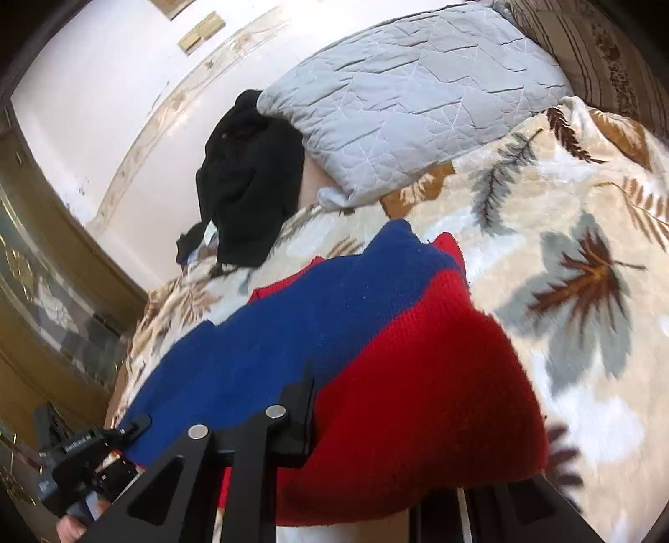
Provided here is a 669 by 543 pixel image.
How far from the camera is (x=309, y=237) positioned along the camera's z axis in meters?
0.421

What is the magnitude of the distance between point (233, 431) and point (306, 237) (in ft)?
1.260

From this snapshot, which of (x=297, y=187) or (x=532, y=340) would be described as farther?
(x=297, y=187)

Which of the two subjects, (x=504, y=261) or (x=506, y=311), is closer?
(x=506, y=311)

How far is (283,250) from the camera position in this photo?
17.39 inches

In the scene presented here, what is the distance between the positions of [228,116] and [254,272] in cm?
50.7

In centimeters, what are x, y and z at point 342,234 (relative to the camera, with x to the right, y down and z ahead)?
(0.5, -8.7, 36.7)

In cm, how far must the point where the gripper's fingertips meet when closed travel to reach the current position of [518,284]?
15.5

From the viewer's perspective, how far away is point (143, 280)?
42.20 inches

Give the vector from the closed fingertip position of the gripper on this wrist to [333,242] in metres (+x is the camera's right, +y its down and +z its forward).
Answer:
(-0.009, -0.112, 0.240)

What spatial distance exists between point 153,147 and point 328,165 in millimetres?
847

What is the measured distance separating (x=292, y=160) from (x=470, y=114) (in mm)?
357

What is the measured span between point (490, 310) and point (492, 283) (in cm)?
2.7

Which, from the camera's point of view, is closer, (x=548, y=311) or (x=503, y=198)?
(x=548, y=311)

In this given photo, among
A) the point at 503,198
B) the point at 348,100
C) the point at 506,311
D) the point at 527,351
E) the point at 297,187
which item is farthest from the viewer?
the point at 297,187

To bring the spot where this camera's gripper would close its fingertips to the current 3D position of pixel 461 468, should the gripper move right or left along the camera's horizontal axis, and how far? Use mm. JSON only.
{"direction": "right", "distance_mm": 31}

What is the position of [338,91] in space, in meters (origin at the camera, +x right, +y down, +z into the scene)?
(-0.002, -0.342, 0.335)

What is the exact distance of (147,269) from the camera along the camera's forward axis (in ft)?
3.589

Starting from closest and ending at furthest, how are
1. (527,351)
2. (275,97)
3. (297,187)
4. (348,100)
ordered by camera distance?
(527,351) < (348,100) < (275,97) < (297,187)

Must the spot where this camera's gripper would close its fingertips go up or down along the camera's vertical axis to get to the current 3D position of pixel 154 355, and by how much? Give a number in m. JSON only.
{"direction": "down", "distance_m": 0.117}

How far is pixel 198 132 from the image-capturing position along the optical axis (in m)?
0.667

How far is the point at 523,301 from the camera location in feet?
0.521

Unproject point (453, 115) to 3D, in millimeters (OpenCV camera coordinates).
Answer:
(167, -261, 282)

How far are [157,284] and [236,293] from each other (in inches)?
41.61

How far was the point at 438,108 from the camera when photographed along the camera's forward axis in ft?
0.936

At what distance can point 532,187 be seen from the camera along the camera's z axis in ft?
0.693

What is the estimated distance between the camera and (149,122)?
0.599 metres
